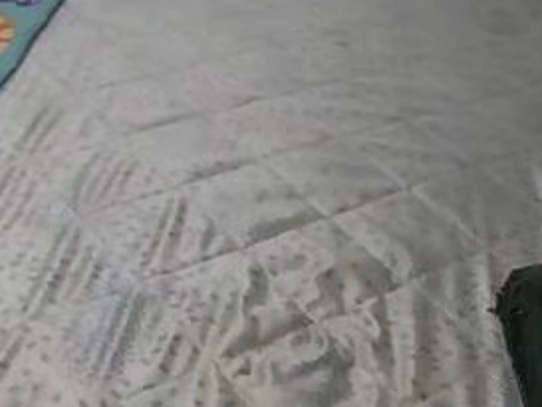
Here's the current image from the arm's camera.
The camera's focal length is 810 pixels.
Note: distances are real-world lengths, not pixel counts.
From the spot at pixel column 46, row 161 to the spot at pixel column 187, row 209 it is one hundred thirty-seven millimetres.
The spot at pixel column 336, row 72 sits nine hundred sixteen millimetres from the camera.
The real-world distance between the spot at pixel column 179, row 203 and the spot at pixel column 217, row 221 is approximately thirty-seven millimetres.
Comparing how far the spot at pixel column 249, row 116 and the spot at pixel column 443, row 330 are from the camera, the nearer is the spot at pixel column 443, row 330.
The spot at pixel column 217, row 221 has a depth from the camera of six hundred seventy-eight millimetres.
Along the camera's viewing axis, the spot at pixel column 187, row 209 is six hundred eighty-four millimetres out.
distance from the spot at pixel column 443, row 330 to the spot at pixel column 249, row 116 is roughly three hundred seven millimetres
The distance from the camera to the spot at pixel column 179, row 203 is six hundred eighty-seven millimetres.
